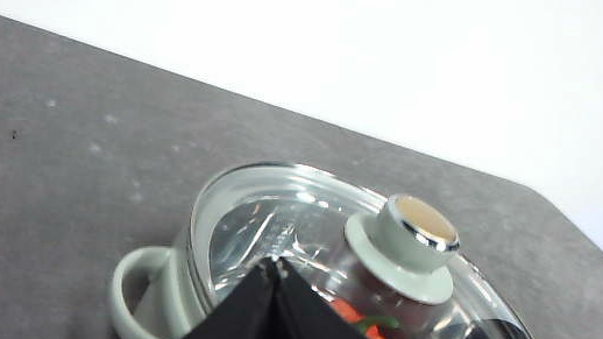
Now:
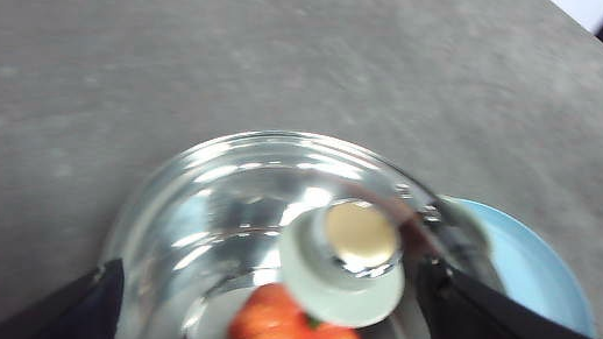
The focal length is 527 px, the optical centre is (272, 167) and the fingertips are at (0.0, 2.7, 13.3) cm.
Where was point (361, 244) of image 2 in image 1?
[426, 224]
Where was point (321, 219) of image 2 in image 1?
[393, 200]
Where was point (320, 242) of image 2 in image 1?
[394, 213]
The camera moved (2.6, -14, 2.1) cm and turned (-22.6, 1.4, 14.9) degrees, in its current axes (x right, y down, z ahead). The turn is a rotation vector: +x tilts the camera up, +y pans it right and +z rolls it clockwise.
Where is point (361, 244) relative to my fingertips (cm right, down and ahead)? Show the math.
In image 1: (426, 224)
Lens distortion: small
With the camera's turn undone = (426, 224) rotated by (22.6, -1.4, -14.9) degrees = (401, -29)
Disparity in y = -29 - 244 = -273 px
Pixels from centre = -29 - 167 = -196 px
Depth = (focal length * move down - pixels from centre * move ahead) / disparity = (527 * (-14) - (-196) * 2.1) / (-273) = (-7378 - (-411.6)) / (-273) = -6966.4 / (-273) = 25.5 cm
Right of the camera = (x - centre x) * depth / focal length = (361 - 272) * 25.5 / 527 = 4.3 cm
Down from the camera = (y - centre y) * depth / focal length = (244 - 167) * 25.5 / 527 = 3.7 cm
Offset = (right, down, depth) - fingertips = (4.3, 3.7, 25.5) - (0.0, 2.7, 13.3) = (4.3, 1.0, 12.2) cm
Between the fingers? no
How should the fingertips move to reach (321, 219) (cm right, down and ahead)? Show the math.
In image 1: (393, 200)
Lens distortion: small
With the camera's turn undone = (393, 200) rotated by (22.6, -1.4, -14.9) degrees = (364, -46)
Disparity in y = -46 - 219 = -265 px
Pixels from centre = -46 - 167 = -213 px
Depth = (focal length * move down - pixels from centre * move ahead) / disparity = (527 * (-14) - (-213) * 2.1) / (-265) = (-7378 - (-447.3)) / (-265) = -6930.7 / (-265) = 26.2 cm
Right of the camera = (x - centre x) * depth / focal length = (321 - 272) * 26.2 / 527 = 2.4 cm
Down from the camera = (y - centre y) * depth / focal length = (219 - 167) * 26.2 / 527 = 2.6 cm
Offset = (right, down, depth) - fingertips = (2.4, 2.6, 26.2) - (0.0, 2.7, 13.3) = (2.4, -0.1, 12.9) cm
Between the fingers? no
